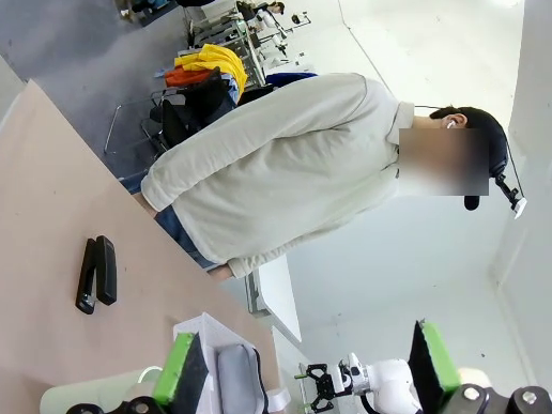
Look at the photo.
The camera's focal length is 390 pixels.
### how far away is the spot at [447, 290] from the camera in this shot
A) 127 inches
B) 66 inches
A

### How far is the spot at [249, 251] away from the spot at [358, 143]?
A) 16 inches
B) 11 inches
A

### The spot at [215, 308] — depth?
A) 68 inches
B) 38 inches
B

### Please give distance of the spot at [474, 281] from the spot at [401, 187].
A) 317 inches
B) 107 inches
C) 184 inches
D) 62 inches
B

